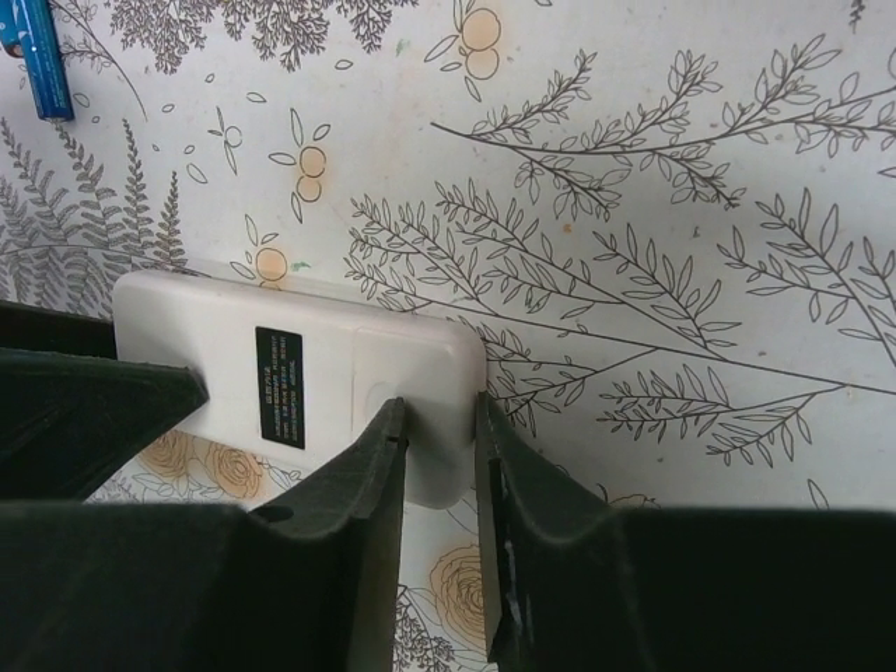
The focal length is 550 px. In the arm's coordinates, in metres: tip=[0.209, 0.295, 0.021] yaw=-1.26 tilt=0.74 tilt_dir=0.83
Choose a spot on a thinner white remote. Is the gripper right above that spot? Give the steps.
Thinner white remote: at (300, 370)
Spot straight below the gripper: (443, 412)
Error right in the picture ≈ -0.043 m
Error up in the picture ≈ 0.009 m
Picture right, in the arm's axes = (cos(yaw), sin(yaw)) = (cos(-1.26), sin(-1.26)) = (0.306, -0.952)
Picture up, in the arm's axes = (-sin(yaw), cos(yaw)) = (0.952, 0.306)
Move = error right · picture right + error up · picture up = -0.043 · (0.306, -0.952) + 0.009 · (0.952, 0.306) = (-0.005, 0.044) m
Goal = tip + move = (0.209, 0.295) + (-0.005, 0.044) = (0.204, 0.339) m
Length of the move = √((-0.005)² + 0.044²) = 0.044 m
Lined up (within 0.02 m)? 0.044 ≥ 0.02, so no
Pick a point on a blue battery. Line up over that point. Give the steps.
Blue battery: at (35, 45)
Spot straight below the gripper: (443, 412)
Error right in the picture ≈ -0.157 m
Error up in the picture ≈ 0.108 m
Picture right, in the arm's axes = (cos(yaw), sin(yaw)) = (cos(-1.26), sin(-1.26)) = (0.306, -0.952)
Picture up, in the arm's axes = (-sin(yaw), cos(yaw)) = (0.952, 0.306)
Move = error right · picture right + error up · picture up = -0.157 · (0.306, -0.952) + 0.108 · (0.952, 0.306) = (0.055, 0.183) m
Goal = tip + move = (0.209, 0.295) + (0.055, 0.183) = (0.264, 0.478) m
Length of the move = √(0.055² + 0.183²) = 0.191 m
Lined up before moving (within 0.02 m)? 0.191 ≥ 0.02, so no
